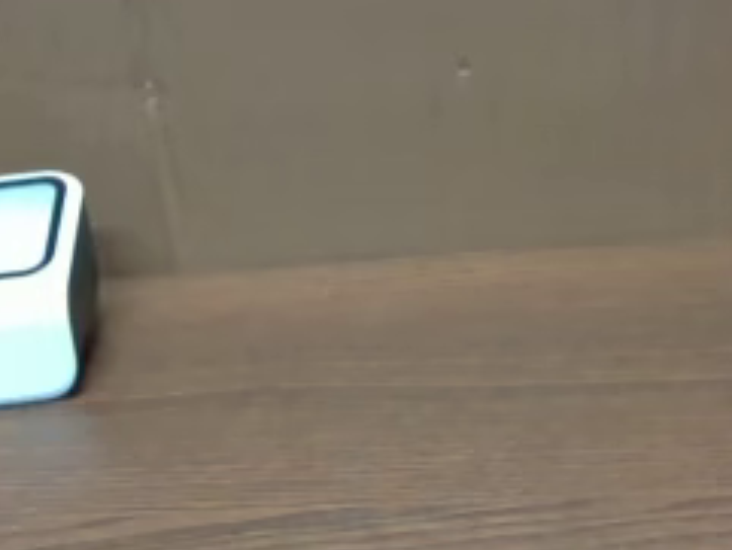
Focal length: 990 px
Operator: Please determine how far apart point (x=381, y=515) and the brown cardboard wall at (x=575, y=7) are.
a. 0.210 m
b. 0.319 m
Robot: b. 0.319 m
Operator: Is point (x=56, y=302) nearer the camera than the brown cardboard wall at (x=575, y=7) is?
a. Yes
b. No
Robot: a. Yes
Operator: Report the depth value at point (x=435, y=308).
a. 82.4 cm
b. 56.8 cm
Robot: b. 56.8 cm
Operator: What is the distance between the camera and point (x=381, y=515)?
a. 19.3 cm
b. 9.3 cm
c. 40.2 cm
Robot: c. 40.2 cm
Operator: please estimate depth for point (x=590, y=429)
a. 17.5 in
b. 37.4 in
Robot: a. 17.5 in
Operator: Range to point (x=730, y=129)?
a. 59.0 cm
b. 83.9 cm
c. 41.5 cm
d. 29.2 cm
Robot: a. 59.0 cm
